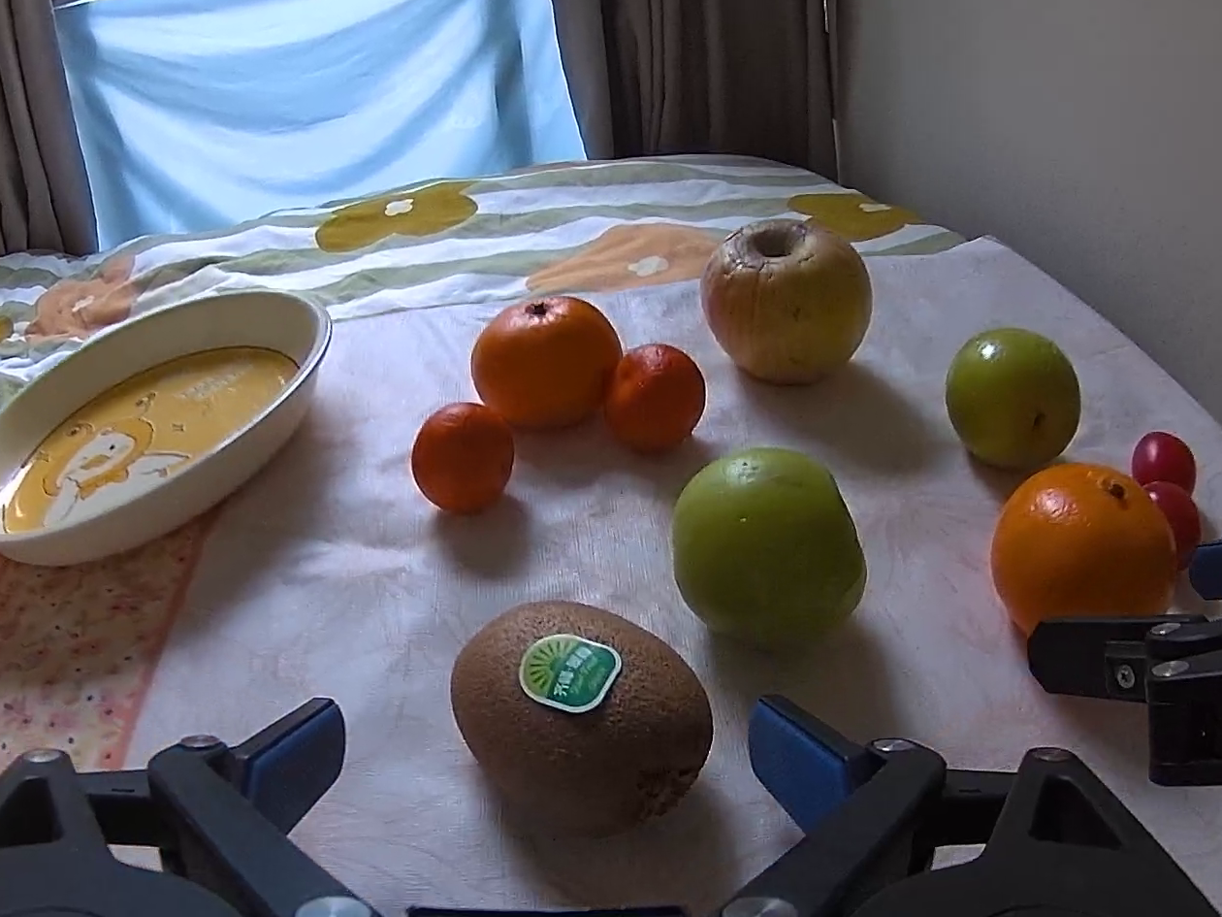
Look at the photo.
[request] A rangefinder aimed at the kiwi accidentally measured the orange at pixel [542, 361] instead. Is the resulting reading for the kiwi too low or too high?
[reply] Too high
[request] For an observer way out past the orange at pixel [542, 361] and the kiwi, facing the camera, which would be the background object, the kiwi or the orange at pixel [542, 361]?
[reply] The kiwi
